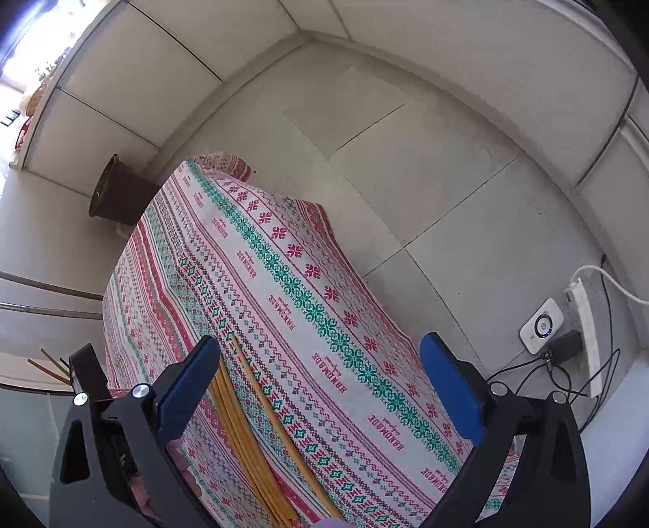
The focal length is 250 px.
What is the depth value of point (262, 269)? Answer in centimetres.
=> 25.0 cm
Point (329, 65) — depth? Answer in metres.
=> 0.669 m
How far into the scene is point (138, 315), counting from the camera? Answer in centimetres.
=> 33.7 cm
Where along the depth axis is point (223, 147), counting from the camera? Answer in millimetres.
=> 782 mm
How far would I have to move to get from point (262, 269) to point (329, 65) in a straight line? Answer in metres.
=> 0.837 m
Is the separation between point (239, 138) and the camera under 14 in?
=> Nope
